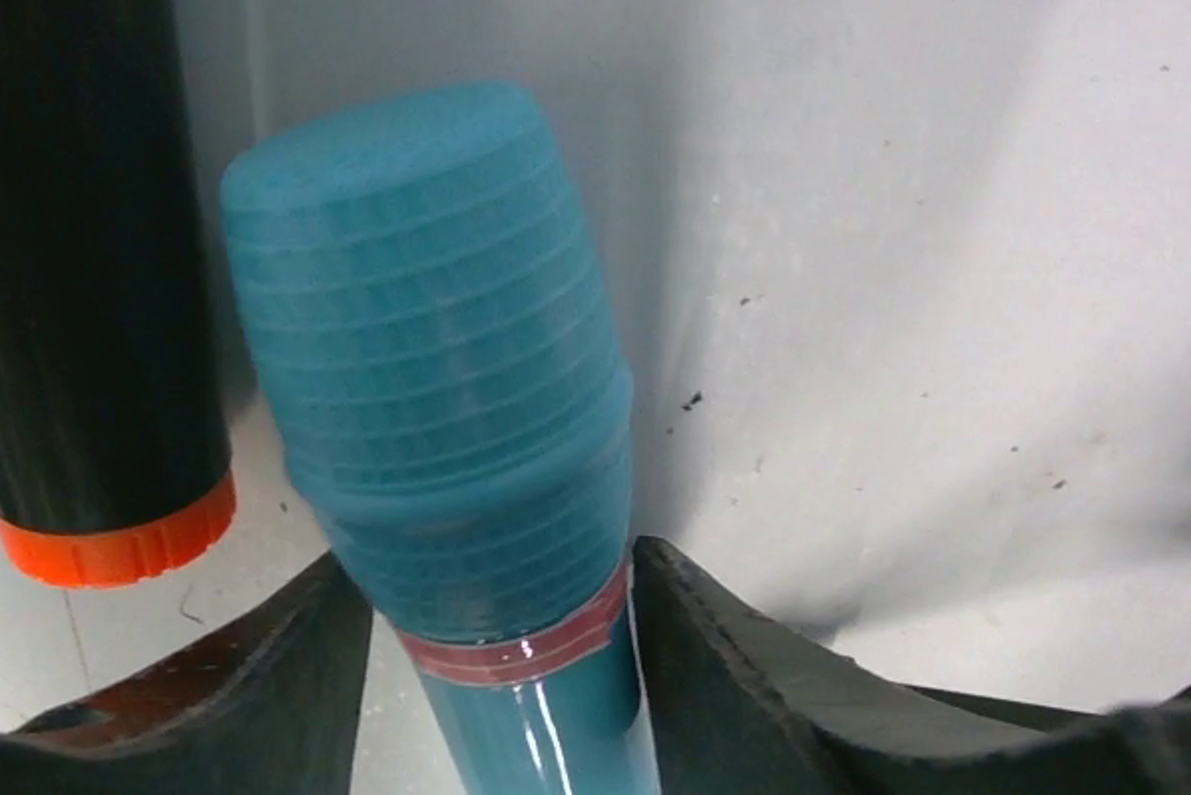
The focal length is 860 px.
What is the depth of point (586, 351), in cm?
9.0
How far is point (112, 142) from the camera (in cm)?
9.0
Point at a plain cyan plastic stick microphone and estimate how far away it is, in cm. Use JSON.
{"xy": [413, 260], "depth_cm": 7.9}
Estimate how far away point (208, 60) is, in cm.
10.9
